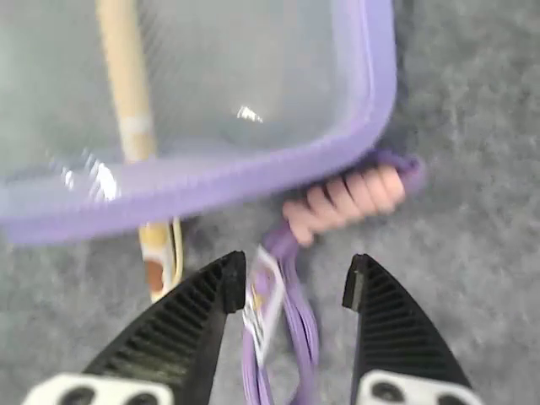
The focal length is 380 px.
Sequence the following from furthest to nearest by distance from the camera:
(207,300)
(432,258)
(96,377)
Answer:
(432,258)
(207,300)
(96,377)

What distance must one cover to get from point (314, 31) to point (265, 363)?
0.448 ft

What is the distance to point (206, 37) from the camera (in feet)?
0.397

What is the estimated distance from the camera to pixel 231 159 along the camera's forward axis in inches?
5.33

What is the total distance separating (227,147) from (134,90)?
3.6 centimetres

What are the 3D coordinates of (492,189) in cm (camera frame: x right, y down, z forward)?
(7.7, -0.5, 13.7)

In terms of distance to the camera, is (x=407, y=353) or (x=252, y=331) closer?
(x=407, y=353)

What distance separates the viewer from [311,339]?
165 mm

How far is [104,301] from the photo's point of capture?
0.160 metres

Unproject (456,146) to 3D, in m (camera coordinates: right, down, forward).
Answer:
(0.062, -0.019, 0.132)

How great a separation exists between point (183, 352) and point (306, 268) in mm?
71

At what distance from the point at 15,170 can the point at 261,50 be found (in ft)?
0.326

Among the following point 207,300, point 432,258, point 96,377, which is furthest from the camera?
point 432,258

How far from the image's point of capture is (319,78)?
12.5cm

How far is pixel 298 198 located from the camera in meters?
0.143

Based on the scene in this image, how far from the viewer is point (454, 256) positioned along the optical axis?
14.8cm

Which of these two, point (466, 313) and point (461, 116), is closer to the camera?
point (461, 116)

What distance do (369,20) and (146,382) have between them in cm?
11.1

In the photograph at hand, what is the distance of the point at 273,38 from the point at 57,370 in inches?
6.80

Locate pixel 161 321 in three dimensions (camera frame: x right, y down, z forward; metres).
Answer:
(-0.030, 0.031, 0.099)

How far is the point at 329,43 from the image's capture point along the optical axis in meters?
0.121

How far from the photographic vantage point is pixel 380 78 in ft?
0.380

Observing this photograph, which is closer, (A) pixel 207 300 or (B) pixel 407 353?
(B) pixel 407 353
